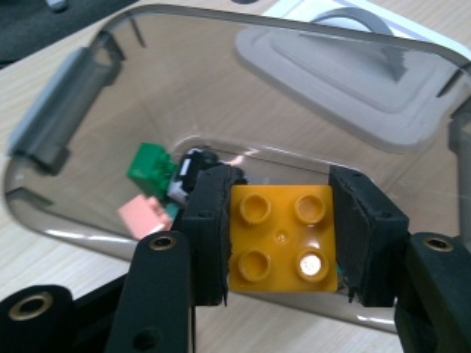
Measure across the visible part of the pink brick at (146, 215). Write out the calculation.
Actual size: about 2.4 cm
Opposite edges: (128, 227), (160, 206)
Apparent size = sqrt((160 - 128)^2 + (227 - 206)^2) = 38 px
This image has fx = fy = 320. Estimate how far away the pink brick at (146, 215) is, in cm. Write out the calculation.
Distance from the camera = focal length * actual size / apparent size = 320 * 2.4 / 38 = 20.2 cm
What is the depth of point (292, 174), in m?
0.30
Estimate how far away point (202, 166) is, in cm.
25.0
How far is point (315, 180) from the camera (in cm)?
29.3
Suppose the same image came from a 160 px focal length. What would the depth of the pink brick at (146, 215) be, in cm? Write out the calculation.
Distance from the camera = focal length * actual size / apparent size = 160 * 2.4 / 38 = 10.1 cm
